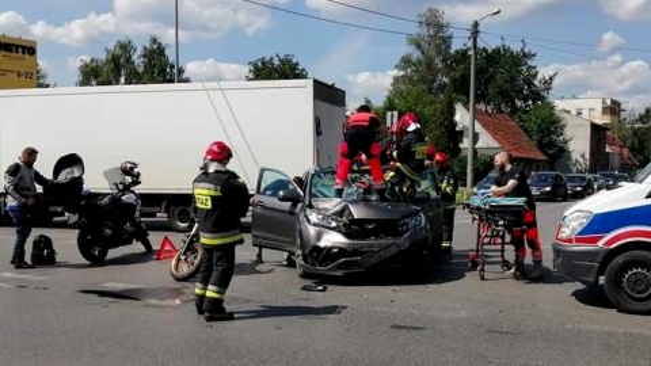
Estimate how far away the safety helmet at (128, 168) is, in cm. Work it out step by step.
Edges: (119, 167), (138, 167)
Actual size ≈ 32.1 cm
Size in pixels = 138 − 119 = 19 px
Focal length ≈ 730 px
Distance from the camera = focal length × actual size / size in pixels = 730 × 32.1 / 19 = 1233.3 cm
